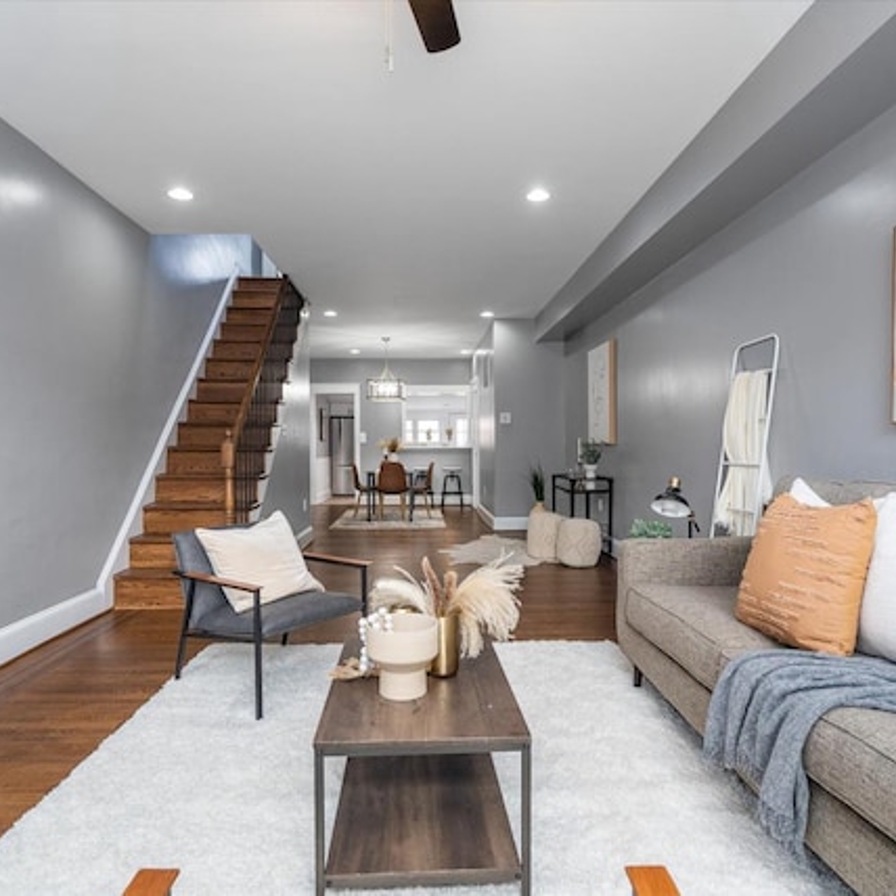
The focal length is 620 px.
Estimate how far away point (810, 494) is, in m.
2.283
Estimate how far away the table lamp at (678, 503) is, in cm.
304.1
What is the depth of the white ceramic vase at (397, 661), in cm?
160.2
